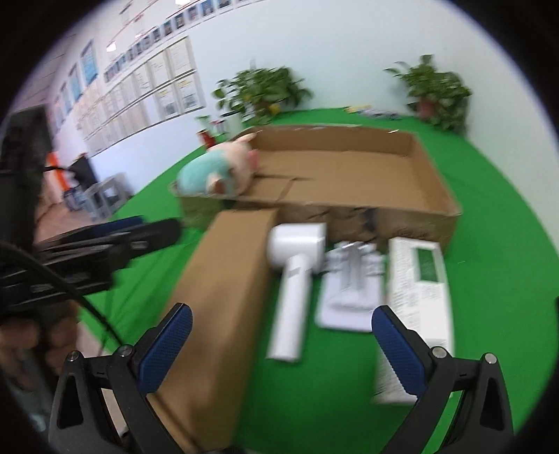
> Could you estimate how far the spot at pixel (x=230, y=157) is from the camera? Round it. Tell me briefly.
Roughly 0.34 metres from the viewpoint.
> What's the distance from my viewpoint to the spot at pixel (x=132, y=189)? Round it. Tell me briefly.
Somewhere near 2.28 metres.
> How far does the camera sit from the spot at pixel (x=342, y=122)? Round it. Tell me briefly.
About 0.79 metres.
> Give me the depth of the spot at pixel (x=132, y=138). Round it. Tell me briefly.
1.70 metres from the camera.
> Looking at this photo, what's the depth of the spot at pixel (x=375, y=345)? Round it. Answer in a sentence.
It's roughly 0.18 metres from the lens.
